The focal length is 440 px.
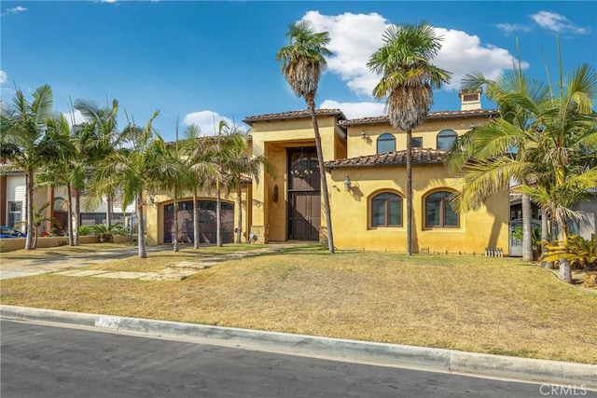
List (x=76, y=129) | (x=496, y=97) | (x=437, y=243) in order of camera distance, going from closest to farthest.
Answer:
(x=496, y=97) → (x=437, y=243) → (x=76, y=129)

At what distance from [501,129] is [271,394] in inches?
392

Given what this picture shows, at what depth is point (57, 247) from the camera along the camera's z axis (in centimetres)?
2150

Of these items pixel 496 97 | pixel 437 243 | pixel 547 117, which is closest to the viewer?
pixel 547 117

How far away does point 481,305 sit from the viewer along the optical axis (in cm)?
862

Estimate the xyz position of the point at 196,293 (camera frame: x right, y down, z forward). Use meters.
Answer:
(-2.33, 2.15, 10.08)

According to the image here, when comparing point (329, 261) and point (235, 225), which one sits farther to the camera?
point (235, 225)

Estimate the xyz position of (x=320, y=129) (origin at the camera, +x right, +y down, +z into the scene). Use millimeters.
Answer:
(1114, -3556, 22438)

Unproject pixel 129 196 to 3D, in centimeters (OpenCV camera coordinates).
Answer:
(-562, -9, 1465)

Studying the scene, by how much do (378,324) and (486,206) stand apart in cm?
1129

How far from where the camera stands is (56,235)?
89.6ft

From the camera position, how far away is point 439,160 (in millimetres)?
17031

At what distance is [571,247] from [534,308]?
13.6 ft

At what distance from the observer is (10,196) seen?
35375 mm

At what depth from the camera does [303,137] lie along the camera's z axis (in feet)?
74.0

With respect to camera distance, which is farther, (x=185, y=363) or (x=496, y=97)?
(x=496, y=97)

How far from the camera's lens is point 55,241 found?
22984 mm

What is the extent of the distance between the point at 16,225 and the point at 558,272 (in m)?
22.2

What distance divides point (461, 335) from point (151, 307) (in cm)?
582

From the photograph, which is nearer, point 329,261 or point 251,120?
point 329,261

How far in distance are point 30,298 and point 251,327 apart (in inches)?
223

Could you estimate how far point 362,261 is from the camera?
13.6 m

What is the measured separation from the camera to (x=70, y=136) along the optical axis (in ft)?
68.2
